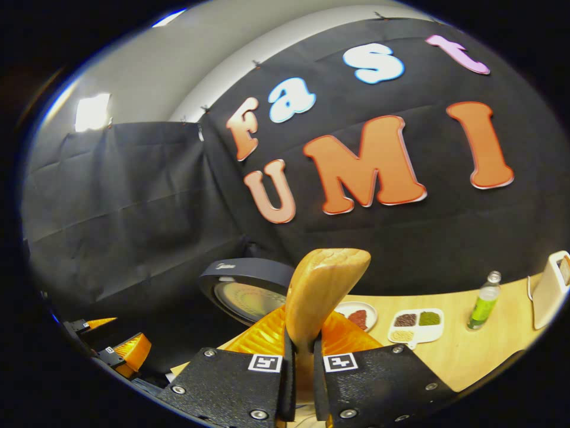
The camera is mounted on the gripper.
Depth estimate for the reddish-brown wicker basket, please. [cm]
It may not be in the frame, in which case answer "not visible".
not visible
Give the pixel coordinates of the wooden spoon. It may not be in the frame, in which case answer "not visible".
(315, 298)
